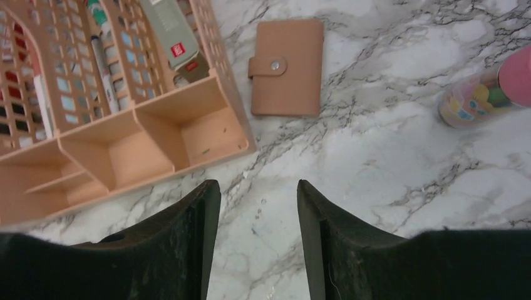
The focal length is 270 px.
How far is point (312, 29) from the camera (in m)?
0.288
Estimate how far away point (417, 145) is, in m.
0.286
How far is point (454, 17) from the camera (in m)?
0.290
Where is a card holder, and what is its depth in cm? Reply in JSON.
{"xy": [286, 62], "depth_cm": 29.0}
